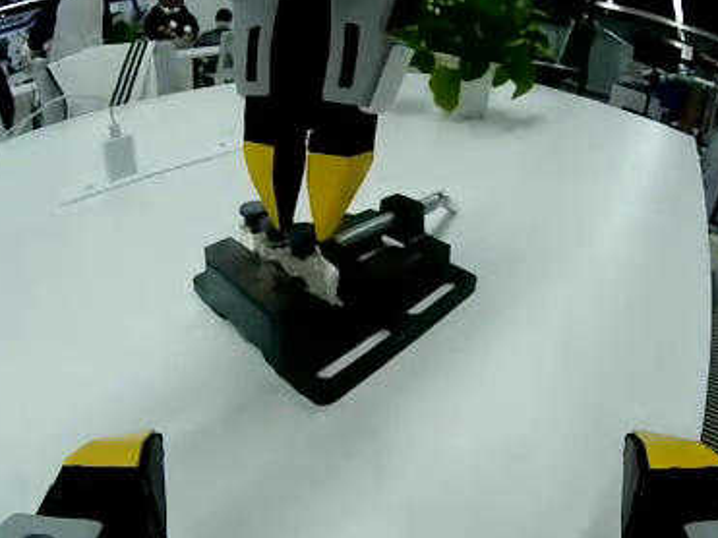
Of the green potted plant at 469,29 and the white plug adapter at 120,153, the one sitting further away is the green potted plant.
Point 480,149 is farther from the camera than the vise at 333,291 by 14.5 inches.
From the viewpoint of this photo, point 552,215 is 15.4 inches away.
The distance separating the green potted plant at 469,29 and the vise at 333,291 is roughly 25.6 inches.
distance from point 688,163 to the white plug adapter at 120,153 is roughly 45.1 inches
Measured point to point, point 473,324 and point 552,215 are 8.5 inches apart.
